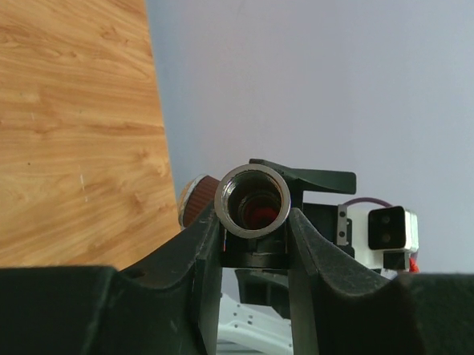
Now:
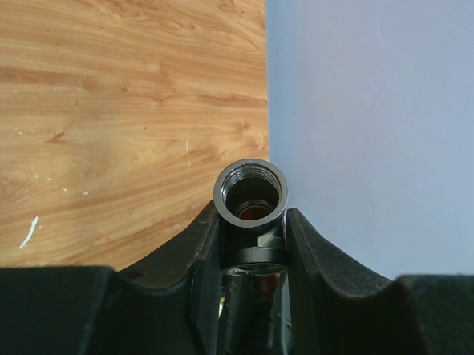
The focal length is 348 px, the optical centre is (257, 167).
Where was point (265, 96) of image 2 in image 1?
[162, 123]
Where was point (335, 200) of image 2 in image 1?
hidden
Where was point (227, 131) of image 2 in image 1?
[125, 160]
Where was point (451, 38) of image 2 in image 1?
[323, 56]
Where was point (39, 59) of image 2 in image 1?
out of view
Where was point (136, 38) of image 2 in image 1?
[7, 66]
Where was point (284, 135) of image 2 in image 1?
[185, 160]
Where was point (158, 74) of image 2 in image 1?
[38, 105]
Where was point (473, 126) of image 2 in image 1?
[353, 130]
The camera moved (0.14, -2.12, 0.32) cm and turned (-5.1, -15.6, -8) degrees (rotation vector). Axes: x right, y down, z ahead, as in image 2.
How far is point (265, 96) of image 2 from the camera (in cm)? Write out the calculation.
Match in image 1: (162, 123)
Lens distortion: small
Without the rotation = (162, 123) rotated by (5.1, 15.6, 8) degrees = (267, 87)
Parallax in y = 87 − 96 = -9 px, too small to triangulate
Estimated depth ≈ 79.7 cm
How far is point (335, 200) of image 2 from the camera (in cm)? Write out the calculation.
Match in image 1: hidden, so can't triangulate
Estimated depth ≈ 84.3 cm
